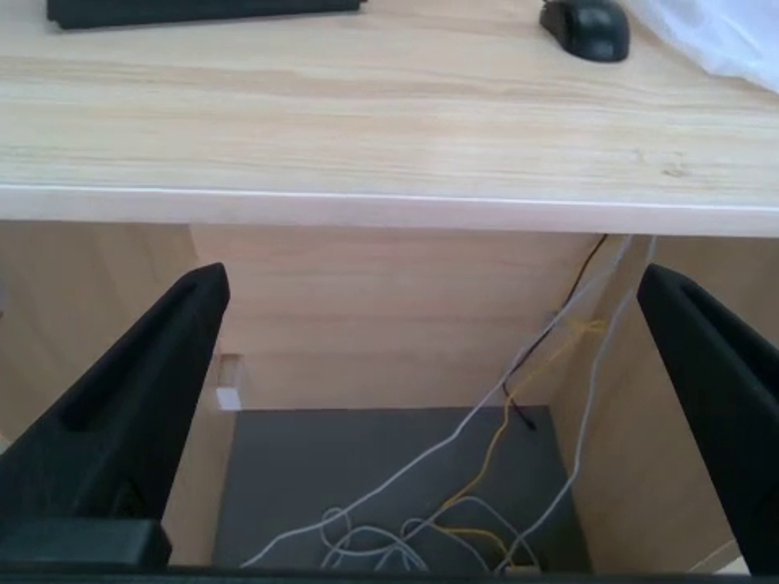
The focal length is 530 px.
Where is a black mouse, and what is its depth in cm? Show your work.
Pixel: (588, 25)
Edges: (549, 31), (628, 31)
Size in pixels = 628 − 549 = 79 px
True size ≈ 5.7 cm
Depth = focal length × true size ÷ size in pixels = 530 × 5.7 ÷ 79 = 38.2 cm
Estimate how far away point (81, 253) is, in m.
0.51
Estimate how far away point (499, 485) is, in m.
1.14
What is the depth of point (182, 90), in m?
0.31
